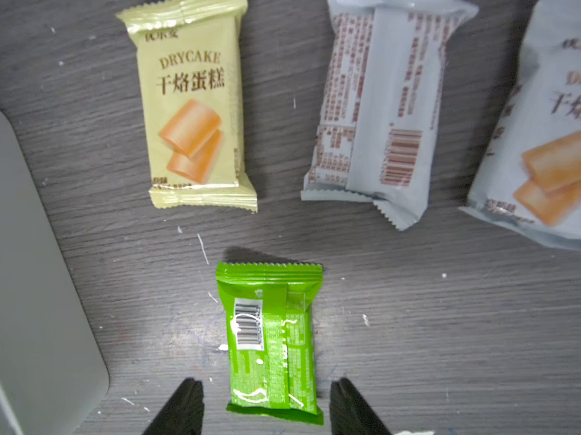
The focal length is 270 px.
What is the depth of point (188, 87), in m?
0.118
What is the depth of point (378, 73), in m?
0.106
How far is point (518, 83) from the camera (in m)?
0.107
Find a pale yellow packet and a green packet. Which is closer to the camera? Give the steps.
Pale yellow packet: at (184, 31), depth ≈ 11.4 cm
Green packet: at (267, 292), depth ≈ 13.7 cm
Comparison: 11.4 < 13.7
Closer to the camera: pale yellow packet
